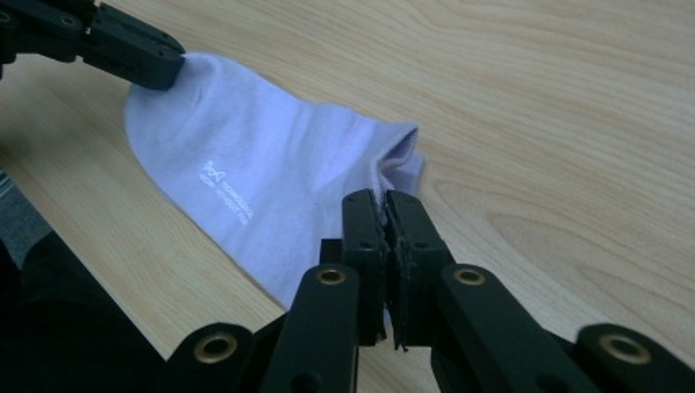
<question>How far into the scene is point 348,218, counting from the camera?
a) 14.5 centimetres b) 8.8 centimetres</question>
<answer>b</answer>
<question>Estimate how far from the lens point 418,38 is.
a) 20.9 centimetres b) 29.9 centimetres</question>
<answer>a</answer>
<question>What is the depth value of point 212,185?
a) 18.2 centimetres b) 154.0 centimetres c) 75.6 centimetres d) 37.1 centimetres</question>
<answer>a</answer>
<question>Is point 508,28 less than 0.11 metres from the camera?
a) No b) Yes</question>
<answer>a</answer>
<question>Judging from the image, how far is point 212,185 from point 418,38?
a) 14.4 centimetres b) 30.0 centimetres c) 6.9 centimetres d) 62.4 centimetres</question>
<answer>a</answer>
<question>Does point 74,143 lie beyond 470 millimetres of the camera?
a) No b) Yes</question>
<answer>a</answer>
